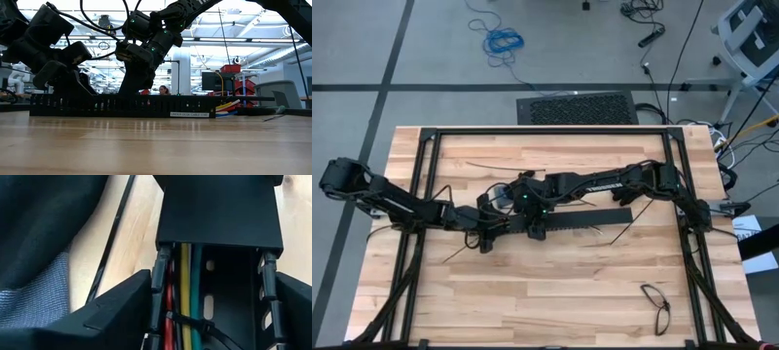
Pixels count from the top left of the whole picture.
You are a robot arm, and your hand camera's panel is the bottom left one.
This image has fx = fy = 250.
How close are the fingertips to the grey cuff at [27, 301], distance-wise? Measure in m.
0.099 m
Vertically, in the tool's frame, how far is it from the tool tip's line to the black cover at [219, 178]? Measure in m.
up 0.044 m
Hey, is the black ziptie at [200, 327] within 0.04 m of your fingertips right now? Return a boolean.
true
